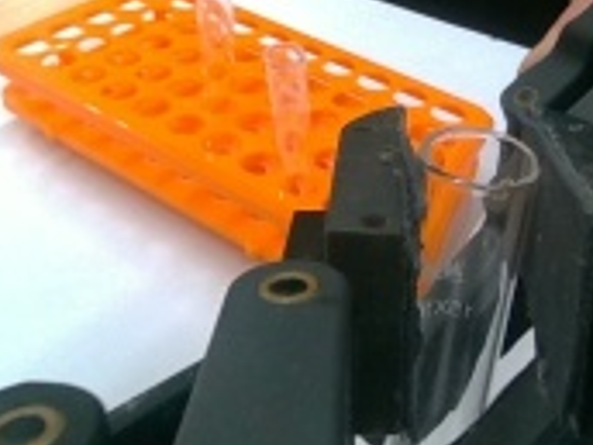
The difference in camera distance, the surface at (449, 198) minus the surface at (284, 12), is -46 centimeters.
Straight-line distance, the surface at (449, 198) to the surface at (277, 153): 25 centimeters.
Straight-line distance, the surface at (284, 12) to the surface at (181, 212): 24 centimeters.
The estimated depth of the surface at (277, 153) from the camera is 34 centimeters.
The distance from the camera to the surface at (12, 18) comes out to 57 centimeters.
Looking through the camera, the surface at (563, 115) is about 10 centimeters away.
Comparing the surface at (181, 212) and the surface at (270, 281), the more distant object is the surface at (181, 212).
